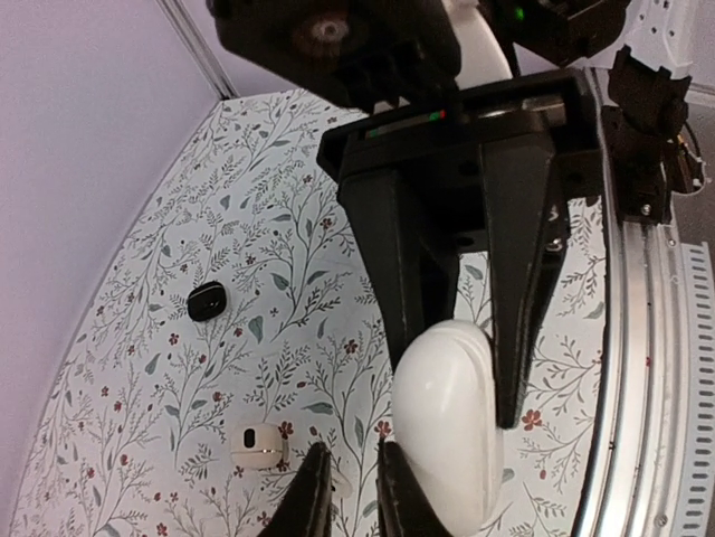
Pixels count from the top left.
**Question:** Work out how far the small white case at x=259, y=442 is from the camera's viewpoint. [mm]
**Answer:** ~318 mm

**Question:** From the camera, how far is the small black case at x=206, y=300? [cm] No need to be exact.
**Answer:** ~43 cm

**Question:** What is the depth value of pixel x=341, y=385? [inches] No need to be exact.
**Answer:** ~14 in

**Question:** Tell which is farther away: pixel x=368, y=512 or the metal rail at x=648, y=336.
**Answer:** the metal rail at x=648, y=336

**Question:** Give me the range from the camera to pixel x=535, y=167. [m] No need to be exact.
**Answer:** ~0.09 m

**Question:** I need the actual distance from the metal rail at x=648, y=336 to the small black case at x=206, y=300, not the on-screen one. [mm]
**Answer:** ~476 mm

